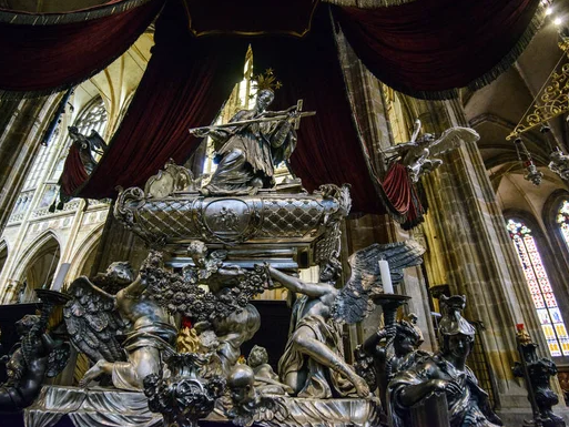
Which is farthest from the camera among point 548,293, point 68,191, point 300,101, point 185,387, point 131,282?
point 548,293

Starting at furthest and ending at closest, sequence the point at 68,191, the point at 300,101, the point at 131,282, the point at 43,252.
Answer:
1. the point at 43,252
2. the point at 68,191
3. the point at 300,101
4. the point at 131,282

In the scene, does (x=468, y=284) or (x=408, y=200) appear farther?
(x=468, y=284)

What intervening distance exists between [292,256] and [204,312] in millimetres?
700

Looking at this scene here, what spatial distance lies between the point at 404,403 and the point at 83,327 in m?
1.71

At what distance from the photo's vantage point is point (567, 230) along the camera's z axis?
46.6 feet

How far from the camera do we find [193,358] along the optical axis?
1237 millimetres

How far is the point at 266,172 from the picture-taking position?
2.54 metres

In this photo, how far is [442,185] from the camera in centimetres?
585

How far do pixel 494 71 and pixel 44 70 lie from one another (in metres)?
3.77

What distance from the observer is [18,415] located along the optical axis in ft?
5.28

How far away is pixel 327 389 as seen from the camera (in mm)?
1727

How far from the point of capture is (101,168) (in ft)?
10.6

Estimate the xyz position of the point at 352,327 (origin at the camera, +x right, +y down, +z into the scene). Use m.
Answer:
(0.57, 0.97, 2.99)

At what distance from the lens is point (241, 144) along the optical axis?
2583 millimetres

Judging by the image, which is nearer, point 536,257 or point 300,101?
point 300,101

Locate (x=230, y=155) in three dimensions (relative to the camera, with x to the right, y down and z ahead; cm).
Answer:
(-40, -42, 248)

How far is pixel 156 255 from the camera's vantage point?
1848 mm

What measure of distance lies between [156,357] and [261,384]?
22.4 inches

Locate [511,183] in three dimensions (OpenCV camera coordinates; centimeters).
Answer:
(990, -131, 1566)

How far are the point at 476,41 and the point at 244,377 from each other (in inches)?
120

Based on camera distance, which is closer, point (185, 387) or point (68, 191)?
point (185, 387)

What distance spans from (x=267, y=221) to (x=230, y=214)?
24cm
